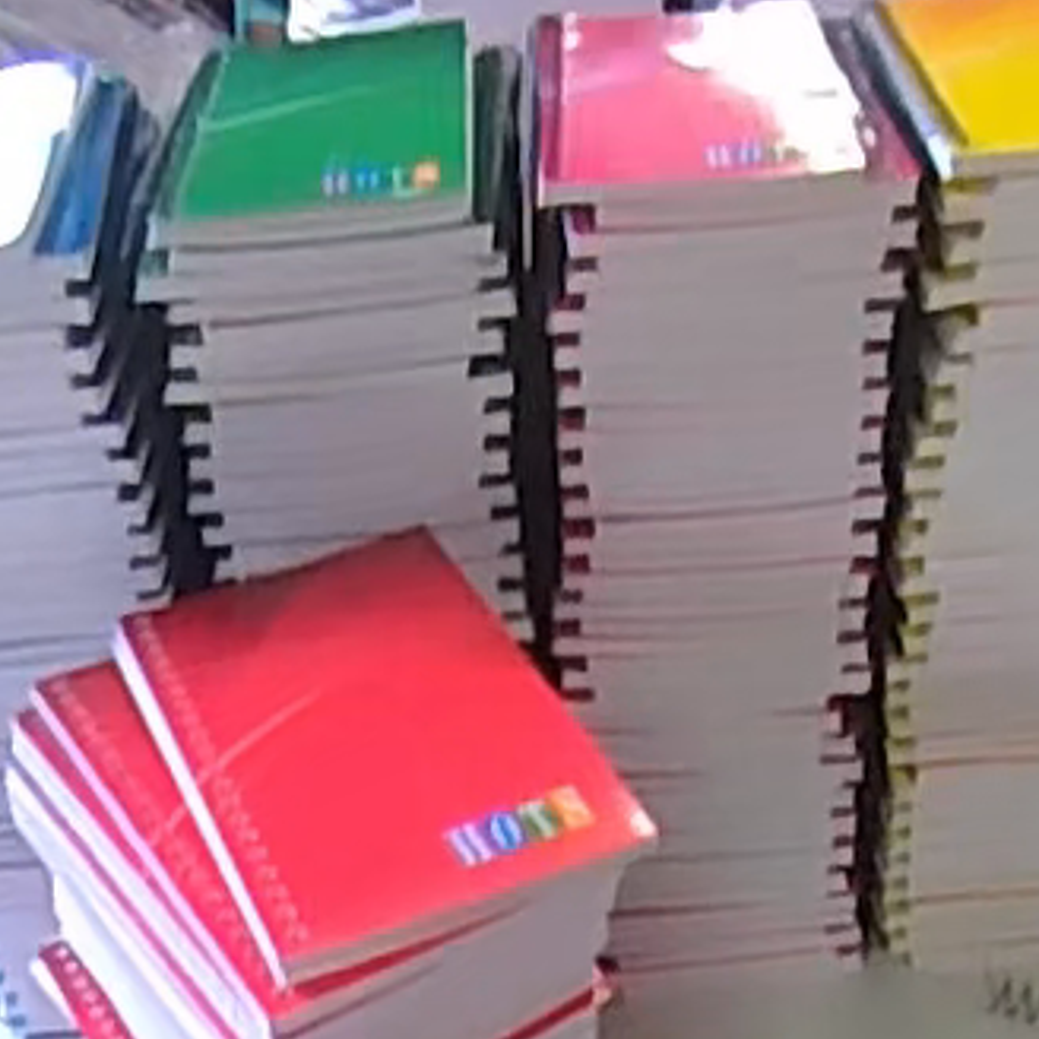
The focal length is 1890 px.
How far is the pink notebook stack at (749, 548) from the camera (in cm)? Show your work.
Edge pixels: (725, 8), (725, 969)
Physical size: about 29.6 cm
Apparent size = 969 - 8 = 961 px
Distance from the camera = focal length * physical size / apparent size = 1890 * 29.6 / 961 = 58.2 cm
